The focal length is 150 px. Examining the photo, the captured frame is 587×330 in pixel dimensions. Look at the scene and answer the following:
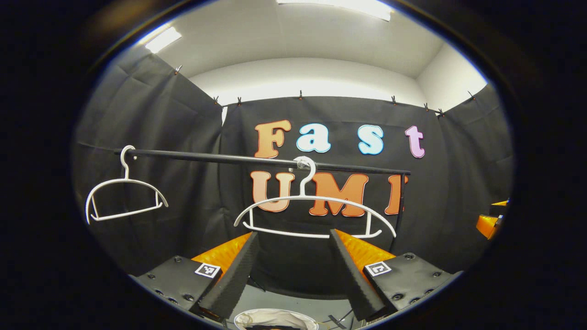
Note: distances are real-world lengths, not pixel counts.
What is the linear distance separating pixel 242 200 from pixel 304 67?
1767 millimetres

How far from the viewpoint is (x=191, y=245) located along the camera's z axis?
681mm

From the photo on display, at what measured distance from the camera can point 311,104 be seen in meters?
1.01

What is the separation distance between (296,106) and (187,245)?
140.1cm

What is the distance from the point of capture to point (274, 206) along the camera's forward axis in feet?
3.20

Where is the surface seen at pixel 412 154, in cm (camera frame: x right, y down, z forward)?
(80.3, -9.9, 73.5)

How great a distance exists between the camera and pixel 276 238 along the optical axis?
3.211 feet

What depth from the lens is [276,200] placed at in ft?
1.09

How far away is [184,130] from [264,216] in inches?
35.27

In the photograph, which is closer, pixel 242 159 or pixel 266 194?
pixel 242 159

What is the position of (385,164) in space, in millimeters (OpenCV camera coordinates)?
(585, -24, 791)

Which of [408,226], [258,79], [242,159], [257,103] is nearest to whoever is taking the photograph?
[242,159]

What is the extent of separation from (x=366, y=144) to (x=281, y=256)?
113.1 cm

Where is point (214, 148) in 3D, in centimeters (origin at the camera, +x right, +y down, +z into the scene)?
(-62.0, -17.4, 103.6)

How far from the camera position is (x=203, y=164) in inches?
36.58

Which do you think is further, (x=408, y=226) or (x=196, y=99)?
(x=196, y=99)

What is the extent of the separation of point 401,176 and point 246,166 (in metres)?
0.98

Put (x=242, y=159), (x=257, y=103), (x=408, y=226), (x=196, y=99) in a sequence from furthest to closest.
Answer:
(x=257, y=103) > (x=196, y=99) > (x=408, y=226) > (x=242, y=159)

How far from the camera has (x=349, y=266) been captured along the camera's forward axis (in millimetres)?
75

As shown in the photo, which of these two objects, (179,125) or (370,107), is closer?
(179,125)

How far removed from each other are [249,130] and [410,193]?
1.29m

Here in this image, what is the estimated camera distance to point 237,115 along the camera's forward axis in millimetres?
1147

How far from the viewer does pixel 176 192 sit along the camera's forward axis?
67.4 cm
